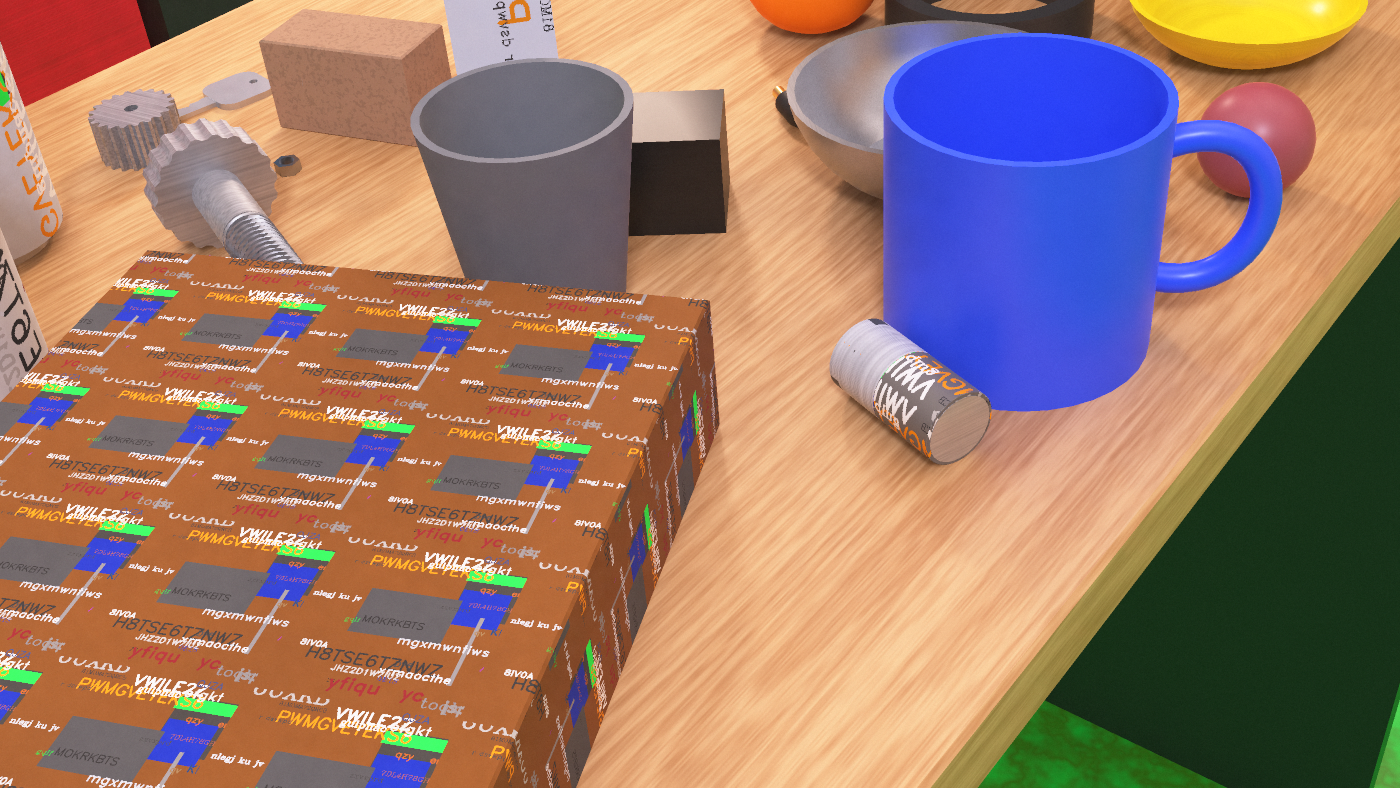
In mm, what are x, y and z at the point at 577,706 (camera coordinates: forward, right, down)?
(395, -31, 78)

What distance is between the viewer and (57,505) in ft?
1.40

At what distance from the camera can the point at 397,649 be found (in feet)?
1.23

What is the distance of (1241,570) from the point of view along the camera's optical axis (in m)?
1.08

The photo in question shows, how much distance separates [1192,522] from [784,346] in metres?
0.63

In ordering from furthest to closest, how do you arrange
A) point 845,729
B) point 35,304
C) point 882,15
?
1. point 882,15
2. point 35,304
3. point 845,729

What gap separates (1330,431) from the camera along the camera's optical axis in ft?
3.21

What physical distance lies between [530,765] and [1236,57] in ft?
1.50

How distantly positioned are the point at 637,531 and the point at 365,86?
12.54 inches

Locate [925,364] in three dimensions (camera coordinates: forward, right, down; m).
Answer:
(0.490, 0.070, -0.009)

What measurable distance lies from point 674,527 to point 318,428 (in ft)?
0.35

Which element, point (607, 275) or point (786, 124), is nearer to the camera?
point (607, 275)

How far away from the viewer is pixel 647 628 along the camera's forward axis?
0.44 metres

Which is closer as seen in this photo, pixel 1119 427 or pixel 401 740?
pixel 401 740

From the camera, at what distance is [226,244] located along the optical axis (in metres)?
0.58

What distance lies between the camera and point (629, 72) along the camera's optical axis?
2.378 ft

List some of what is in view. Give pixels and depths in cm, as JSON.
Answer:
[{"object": "gear", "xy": [132, 127], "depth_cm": 67.2}, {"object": "nut", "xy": [287, 165], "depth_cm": 66.6}]

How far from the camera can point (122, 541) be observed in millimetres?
413
